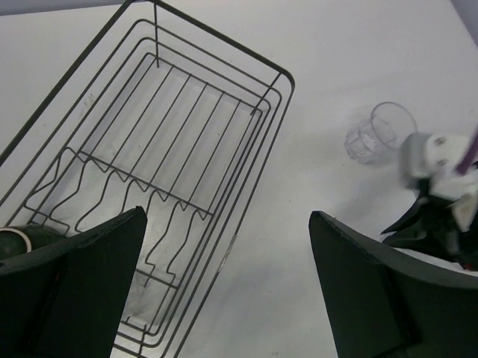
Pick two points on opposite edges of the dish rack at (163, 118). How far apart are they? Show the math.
True size: about 30.0 cm
Edge pixels: (26, 122), (238, 230)
Apparent size = sqrt((238 - 26)^2 + (230 - 122)^2) = 238 px
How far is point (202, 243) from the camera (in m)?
0.429
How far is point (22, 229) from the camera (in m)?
0.300
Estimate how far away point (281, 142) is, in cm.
50.2
